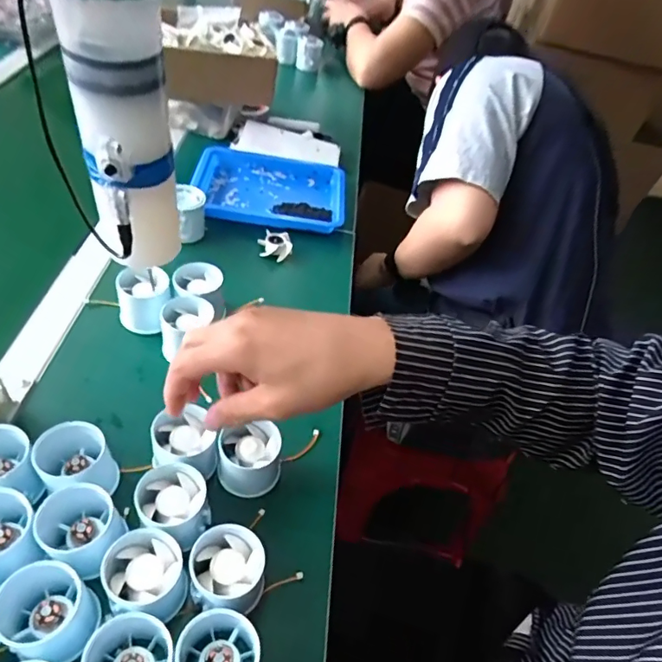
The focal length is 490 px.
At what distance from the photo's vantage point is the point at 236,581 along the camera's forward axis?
0.331 m

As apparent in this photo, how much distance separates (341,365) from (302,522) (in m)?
0.171

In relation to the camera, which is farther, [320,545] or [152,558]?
[320,545]

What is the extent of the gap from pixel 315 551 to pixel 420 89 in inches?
53.92

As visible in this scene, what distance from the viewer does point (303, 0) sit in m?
1.438

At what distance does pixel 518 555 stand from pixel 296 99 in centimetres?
108.0

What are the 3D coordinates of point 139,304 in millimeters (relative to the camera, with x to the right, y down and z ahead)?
(-196, -25, 503)

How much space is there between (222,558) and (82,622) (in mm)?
97

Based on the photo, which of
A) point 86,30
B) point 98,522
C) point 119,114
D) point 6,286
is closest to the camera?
point 86,30

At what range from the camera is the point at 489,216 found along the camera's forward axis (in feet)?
2.099

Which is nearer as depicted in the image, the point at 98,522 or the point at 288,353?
the point at 288,353

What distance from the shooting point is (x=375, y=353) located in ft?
1.042

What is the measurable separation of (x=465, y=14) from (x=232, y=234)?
37.83 inches

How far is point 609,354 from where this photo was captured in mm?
393

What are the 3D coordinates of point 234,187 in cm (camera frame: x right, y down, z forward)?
(-15.0, -21.6, 77.6)

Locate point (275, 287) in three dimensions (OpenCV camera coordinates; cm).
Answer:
(-7.6, -5.5, 66.7)

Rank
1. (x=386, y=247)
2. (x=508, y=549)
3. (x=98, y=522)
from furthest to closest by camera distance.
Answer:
(x=386, y=247) → (x=508, y=549) → (x=98, y=522)

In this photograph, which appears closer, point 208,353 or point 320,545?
point 208,353

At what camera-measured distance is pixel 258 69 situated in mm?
830

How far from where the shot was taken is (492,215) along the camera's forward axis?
0.639 meters

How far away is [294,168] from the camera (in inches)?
32.40

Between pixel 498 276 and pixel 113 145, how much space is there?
549 millimetres

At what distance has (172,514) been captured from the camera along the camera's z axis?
35.8 centimetres
